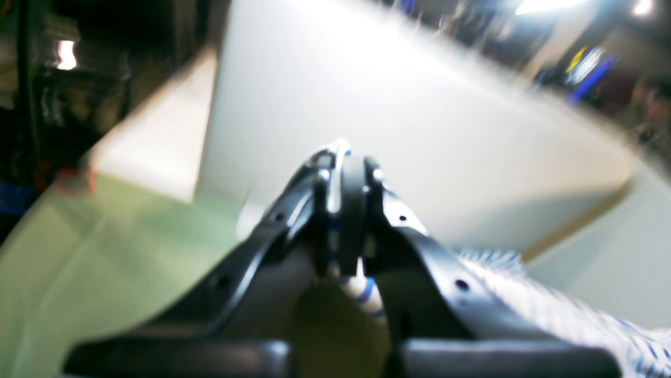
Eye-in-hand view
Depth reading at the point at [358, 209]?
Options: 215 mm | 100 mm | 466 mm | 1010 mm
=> 100 mm
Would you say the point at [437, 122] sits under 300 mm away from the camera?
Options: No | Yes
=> No
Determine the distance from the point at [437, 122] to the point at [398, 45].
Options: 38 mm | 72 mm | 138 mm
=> 138 mm
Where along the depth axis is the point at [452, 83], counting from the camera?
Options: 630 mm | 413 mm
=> 413 mm
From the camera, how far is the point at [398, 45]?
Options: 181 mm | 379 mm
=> 379 mm
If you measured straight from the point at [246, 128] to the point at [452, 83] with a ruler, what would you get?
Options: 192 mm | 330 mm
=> 330 mm
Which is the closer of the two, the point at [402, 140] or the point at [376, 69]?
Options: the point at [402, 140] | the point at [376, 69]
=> the point at [376, 69]
